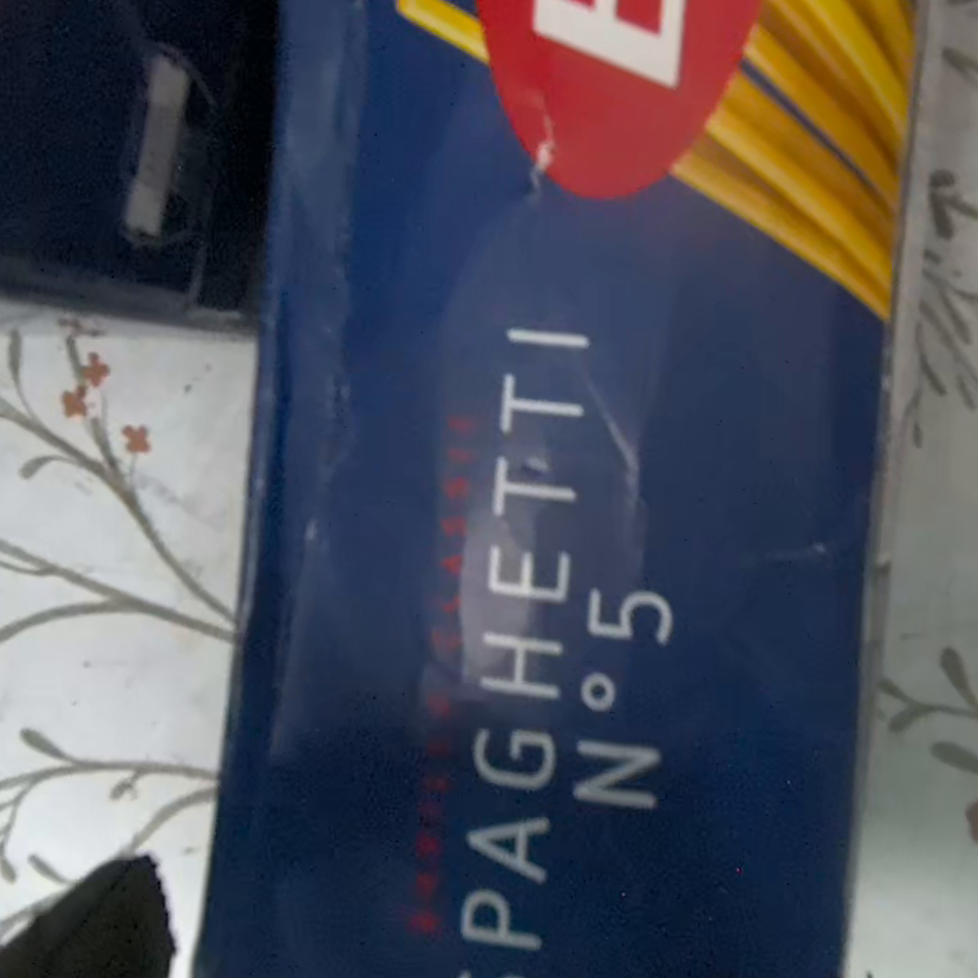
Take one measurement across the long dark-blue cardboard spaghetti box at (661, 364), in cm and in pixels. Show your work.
Real size ≈ 6.4 cm
Opposite edges: (265, 335), (879, 381)
Size in pixels = √((879 - 265)² + (381 - 335)²) = 616 px
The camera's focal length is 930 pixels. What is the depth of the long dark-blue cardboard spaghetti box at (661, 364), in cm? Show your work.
Depth = focal length × real size / size in pixels = 930 × 6.4 / 616 = 9.7 cm
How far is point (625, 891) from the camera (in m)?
0.095
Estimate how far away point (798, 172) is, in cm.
9.2
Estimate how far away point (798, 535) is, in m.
0.094
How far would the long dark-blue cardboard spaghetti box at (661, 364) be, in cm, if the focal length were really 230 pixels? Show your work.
Depth = focal length × real size / size in pixels = 230 × 6.4 / 616 = 2.4 cm
